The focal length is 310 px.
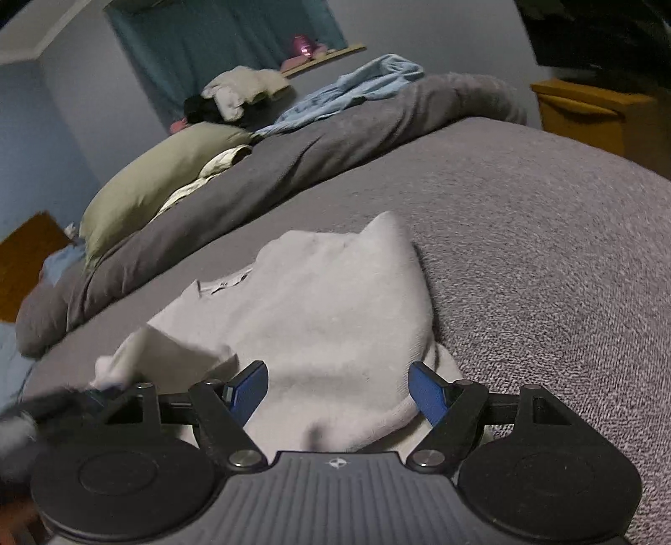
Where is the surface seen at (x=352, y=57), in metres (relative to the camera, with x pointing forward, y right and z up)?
(1.800, 0.095, 1.715)

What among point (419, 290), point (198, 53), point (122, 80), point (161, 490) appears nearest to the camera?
point (161, 490)

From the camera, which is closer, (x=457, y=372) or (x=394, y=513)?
(x=394, y=513)

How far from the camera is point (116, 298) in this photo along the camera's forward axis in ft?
2.512

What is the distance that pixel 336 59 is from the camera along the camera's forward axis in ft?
5.945

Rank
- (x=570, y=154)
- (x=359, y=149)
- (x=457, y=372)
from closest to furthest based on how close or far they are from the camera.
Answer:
1. (x=457, y=372)
2. (x=570, y=154)
3. (x=359, y=149)

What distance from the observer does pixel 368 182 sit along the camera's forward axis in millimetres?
512

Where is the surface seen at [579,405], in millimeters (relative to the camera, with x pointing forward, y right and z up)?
(128, 134, -62)

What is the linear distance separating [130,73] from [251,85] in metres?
1.087

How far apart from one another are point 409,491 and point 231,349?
27.7 centimetres

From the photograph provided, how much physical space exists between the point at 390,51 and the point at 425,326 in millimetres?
2392

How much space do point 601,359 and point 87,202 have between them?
2856mm

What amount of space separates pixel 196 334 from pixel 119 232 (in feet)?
2.332

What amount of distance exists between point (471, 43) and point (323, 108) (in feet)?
5.412

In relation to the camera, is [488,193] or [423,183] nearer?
[488,193]

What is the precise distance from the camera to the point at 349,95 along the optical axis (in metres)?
0.773

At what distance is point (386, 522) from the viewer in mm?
40

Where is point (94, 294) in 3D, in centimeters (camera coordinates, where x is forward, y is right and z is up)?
(75.1, -75.6, -0.2)

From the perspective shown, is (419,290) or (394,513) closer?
(394,513)

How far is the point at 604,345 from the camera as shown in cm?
14.1

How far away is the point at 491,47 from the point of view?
1.356 meters

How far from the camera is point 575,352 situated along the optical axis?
15.1 centimetres

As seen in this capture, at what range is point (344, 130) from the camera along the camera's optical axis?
0.621 meters
